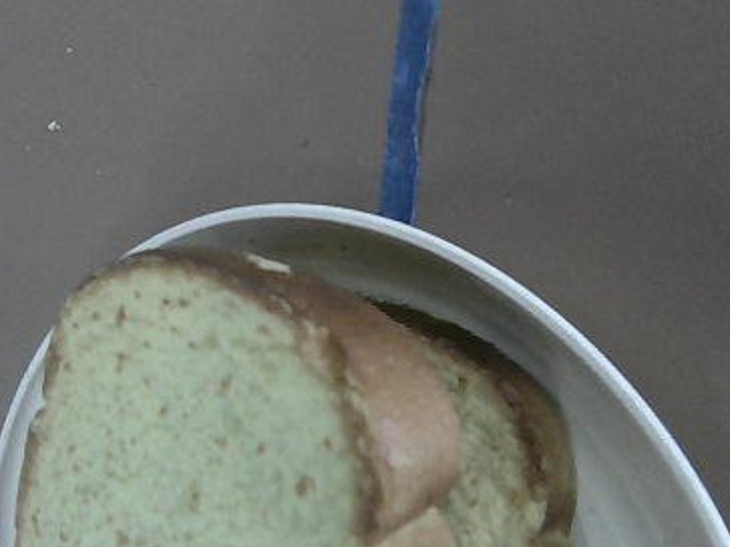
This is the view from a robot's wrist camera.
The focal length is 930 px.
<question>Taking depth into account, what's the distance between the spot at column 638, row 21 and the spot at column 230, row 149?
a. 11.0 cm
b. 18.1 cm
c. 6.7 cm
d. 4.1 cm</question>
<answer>a. 11.0 cm</answer>
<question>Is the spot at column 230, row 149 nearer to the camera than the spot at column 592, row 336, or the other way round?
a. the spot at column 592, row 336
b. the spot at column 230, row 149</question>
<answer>a. the spot at column 592, row 336</answer>
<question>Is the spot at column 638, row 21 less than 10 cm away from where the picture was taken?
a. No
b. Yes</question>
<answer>a. No</answer>
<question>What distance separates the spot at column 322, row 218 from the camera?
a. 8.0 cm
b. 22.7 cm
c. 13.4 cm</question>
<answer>b. 22.7 cm</answer>
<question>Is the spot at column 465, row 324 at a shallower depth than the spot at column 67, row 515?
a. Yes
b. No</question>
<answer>b. No</answer>
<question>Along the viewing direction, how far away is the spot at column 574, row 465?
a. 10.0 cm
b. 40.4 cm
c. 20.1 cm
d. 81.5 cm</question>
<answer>c. 20.1 cm</answer>
